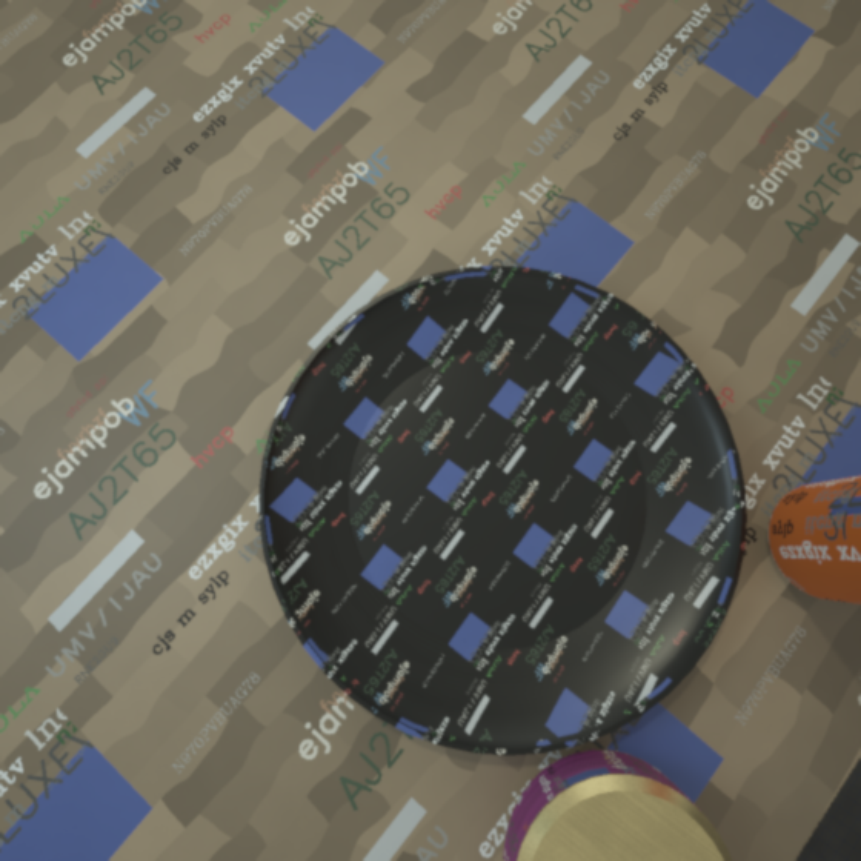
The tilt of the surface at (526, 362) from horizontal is 1 degree.
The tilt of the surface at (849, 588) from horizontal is 89 degrees.
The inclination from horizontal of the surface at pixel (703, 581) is 27 degrees.
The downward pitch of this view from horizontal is 78 degrees.
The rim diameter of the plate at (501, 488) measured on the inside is 21 cm.
